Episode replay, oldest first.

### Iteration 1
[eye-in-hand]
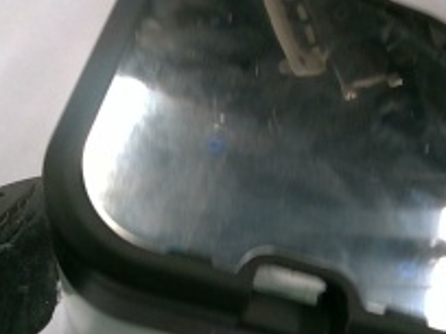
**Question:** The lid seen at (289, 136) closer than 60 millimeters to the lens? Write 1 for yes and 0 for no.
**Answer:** 0

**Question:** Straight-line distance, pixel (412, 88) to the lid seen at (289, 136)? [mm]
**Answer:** ~30 millimeters.

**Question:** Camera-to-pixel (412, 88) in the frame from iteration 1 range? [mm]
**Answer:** ~92 millimeters.


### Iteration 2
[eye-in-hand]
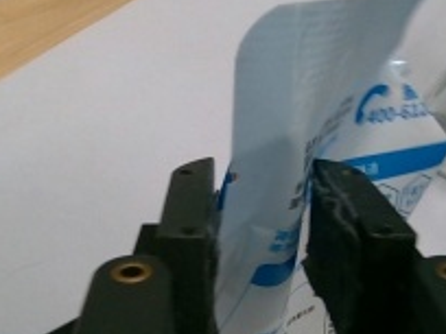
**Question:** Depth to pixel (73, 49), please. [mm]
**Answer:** ~339 millimeters.

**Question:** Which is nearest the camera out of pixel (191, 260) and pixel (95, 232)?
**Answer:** Pixel (191, 260).


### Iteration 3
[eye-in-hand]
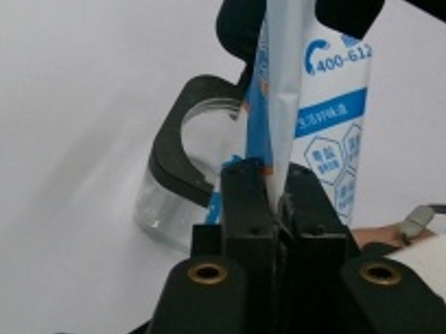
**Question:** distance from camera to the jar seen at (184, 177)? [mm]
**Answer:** ~232 millimeters.

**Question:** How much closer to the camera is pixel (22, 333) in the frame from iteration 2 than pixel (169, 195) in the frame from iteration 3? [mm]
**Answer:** 39 millimeters.

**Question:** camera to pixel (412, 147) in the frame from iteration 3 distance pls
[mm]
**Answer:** ~408 millimeters.


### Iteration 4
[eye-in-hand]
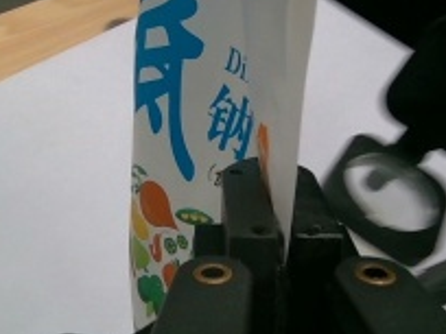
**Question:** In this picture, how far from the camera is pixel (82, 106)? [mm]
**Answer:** ~365 millimeters.

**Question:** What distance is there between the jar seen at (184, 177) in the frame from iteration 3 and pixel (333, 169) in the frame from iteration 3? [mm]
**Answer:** ~112 millimeters.

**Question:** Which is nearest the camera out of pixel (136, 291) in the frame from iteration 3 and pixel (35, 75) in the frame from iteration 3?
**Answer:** Pixel (136, 291) in the frame from iteration 3.

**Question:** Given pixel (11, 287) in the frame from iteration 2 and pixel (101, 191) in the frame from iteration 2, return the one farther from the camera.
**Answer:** Pixel (101, 191) in the frame from iteration 2.

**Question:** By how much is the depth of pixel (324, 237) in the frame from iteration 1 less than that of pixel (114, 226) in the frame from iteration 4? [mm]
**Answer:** 233 millimeters.

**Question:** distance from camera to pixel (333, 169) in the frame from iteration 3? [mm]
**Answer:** ~132 millimeters.

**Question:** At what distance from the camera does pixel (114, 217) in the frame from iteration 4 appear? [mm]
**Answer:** ~309 millimeters.

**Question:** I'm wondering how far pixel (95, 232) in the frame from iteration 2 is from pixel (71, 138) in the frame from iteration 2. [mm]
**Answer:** ~68 millimeters.

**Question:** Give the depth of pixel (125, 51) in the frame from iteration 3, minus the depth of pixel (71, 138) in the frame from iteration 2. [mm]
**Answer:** 83 millimeters.

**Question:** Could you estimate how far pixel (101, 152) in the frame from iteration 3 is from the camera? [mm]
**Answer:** ~321 millimeters.

